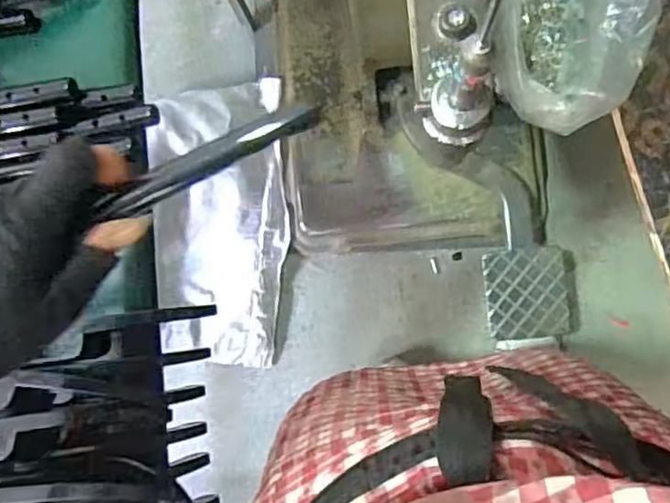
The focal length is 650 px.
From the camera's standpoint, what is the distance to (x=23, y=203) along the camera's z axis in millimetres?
295

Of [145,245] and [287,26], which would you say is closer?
[145,245]

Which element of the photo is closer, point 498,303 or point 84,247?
point 84,247

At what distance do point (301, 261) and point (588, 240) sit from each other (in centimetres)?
54.3

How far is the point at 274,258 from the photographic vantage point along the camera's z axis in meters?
1.216

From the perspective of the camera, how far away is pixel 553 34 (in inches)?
18.67

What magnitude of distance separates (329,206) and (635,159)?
721mm

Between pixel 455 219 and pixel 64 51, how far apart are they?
78.2cm

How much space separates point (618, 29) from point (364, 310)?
0.833m

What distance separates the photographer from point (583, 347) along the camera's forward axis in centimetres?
122.9

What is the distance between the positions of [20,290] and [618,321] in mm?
1130

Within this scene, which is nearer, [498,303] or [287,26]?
[498,303]

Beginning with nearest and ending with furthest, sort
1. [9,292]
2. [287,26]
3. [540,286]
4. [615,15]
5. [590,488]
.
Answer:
1. [590,488]
2. [9,292]
3. [615,15]
4. [540,286]
5. [287,26]

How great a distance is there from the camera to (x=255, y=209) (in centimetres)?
119.0

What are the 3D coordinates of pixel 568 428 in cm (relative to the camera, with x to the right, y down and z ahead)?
(13.1, 9.8, 36.3)

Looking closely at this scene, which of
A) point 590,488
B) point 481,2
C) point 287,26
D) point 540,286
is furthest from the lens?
point 287,26

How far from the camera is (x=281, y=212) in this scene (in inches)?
47.51

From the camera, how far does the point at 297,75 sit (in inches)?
46.04

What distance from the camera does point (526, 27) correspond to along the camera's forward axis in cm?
48.1

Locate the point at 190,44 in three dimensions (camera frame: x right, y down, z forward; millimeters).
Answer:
(-285, -415, 1296)

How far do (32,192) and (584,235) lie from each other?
1.094m

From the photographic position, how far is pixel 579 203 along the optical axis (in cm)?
119.7

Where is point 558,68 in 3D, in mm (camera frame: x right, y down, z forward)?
(166, -137, 468)
